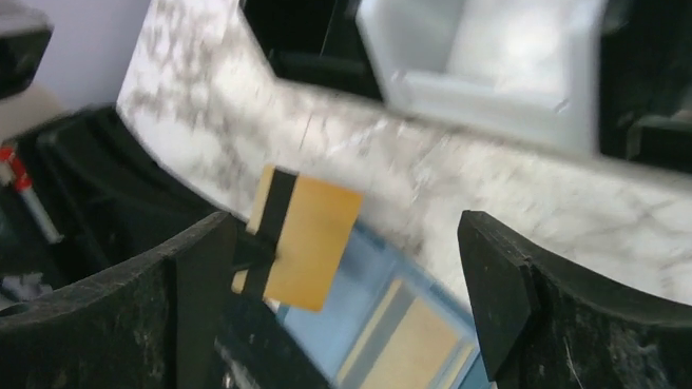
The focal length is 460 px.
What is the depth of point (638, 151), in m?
0.188
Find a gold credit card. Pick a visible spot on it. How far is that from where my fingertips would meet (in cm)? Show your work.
Where the fingertips would meet: at (347, 220), depth ≈ 14.9 cm
Gold credit card: at (304, 214), depth ≈ 24.1 cm
Ahead = object depth - fingertip depth = 24.1 - 14.9 = 9.2 cm
Right of the fingertips ≈ -2.7 cm
Down from the fingertips ≈ 0.8 cm
Distance = sqrt(ahead^2 + right^2 + down^2) = sqrt(9.2^2 + (-2.7)^2 + 0.8^2) = 9.6 cm
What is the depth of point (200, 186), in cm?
46.3
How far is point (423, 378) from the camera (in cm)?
26.7
